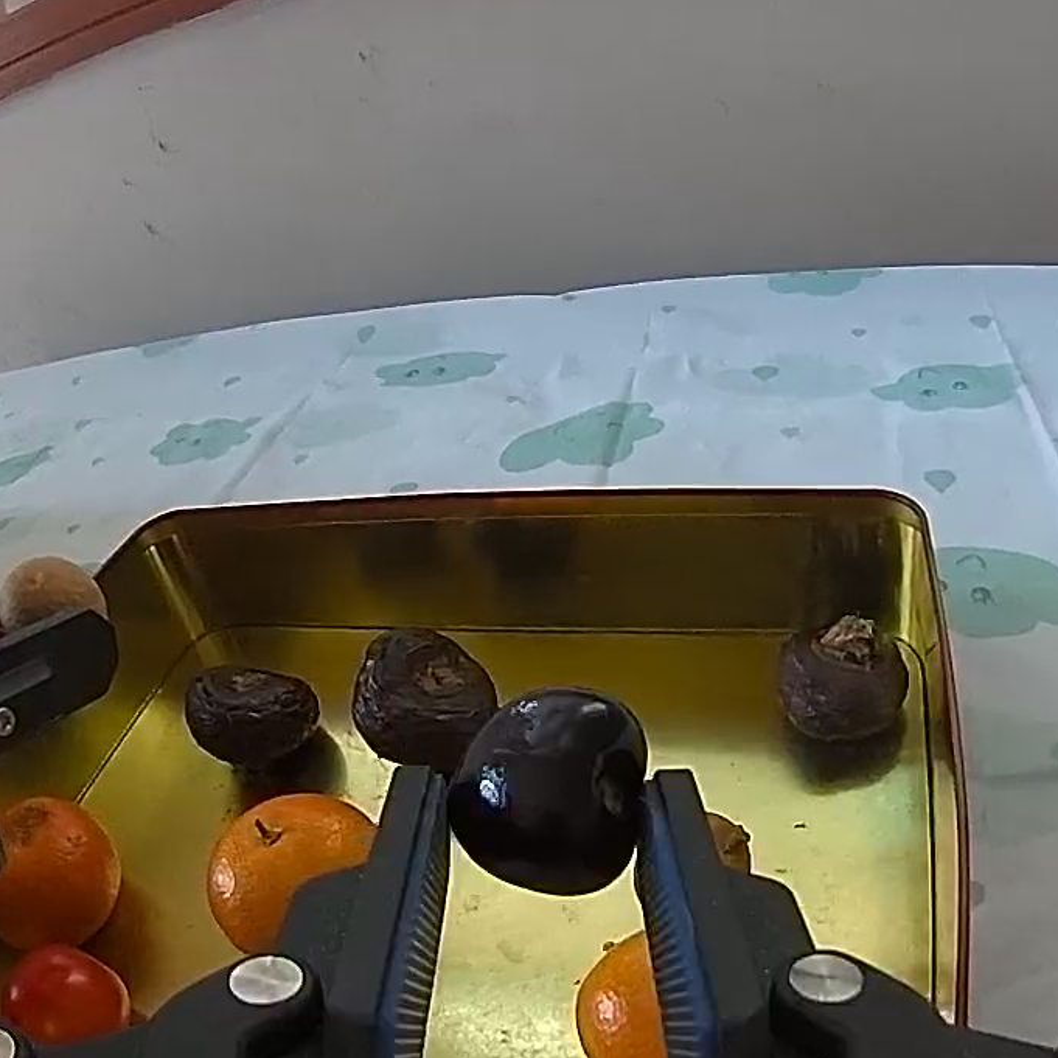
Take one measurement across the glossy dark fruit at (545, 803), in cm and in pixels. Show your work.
True span ~ 2.7 cm
Edges: (540, 892), (552, 687)
Apparent span = sqrt((552 - 540)**2 + (892 - 687)**2) = 205 px
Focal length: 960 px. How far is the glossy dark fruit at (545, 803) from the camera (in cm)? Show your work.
Depth = focal length * true span / apparent span = 960 * 2.7 / 205 = 12.6 cm
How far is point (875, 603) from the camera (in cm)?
24.4
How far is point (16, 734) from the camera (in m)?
0.151
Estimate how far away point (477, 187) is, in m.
0.628
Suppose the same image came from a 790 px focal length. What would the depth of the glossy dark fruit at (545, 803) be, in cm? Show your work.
Depth = focal length * true span / apparent span = 790 * 2.7 / 205 = 10.4 cm
